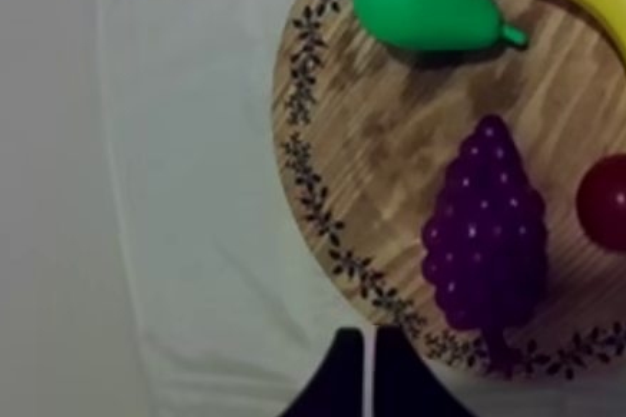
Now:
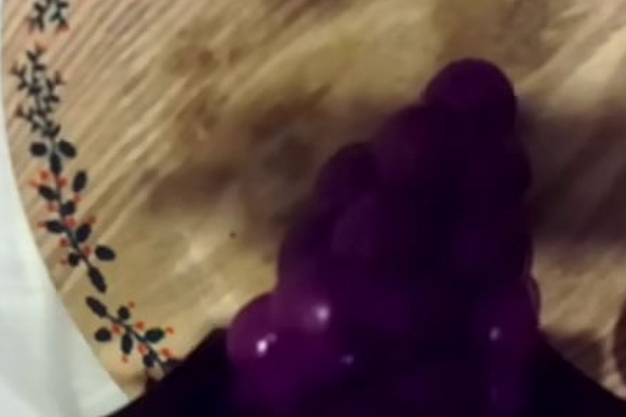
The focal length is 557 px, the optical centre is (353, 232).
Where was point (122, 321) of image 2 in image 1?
[348, 259]
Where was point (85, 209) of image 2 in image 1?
[327, 205]
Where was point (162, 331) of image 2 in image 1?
[370, 259]
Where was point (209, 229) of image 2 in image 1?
[390, 203]
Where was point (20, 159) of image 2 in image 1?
[289, 187]
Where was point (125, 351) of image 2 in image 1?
[350, 276]
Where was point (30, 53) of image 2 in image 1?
[292, 136]
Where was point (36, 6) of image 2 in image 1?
[291, 113]
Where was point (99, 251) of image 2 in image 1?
[337, 224]
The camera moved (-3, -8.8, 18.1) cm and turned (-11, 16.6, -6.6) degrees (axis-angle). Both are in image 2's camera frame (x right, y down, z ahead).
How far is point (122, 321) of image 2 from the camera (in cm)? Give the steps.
In image 1: (348, 259)
Lens distortion: too large to triangulate
Estimated depth ≈ 17.0 cm
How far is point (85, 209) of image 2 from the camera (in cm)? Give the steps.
In image 1: (327, 205)
Lens distortion: too large to triangulate
Estimated depth ≈ 16.2 cm
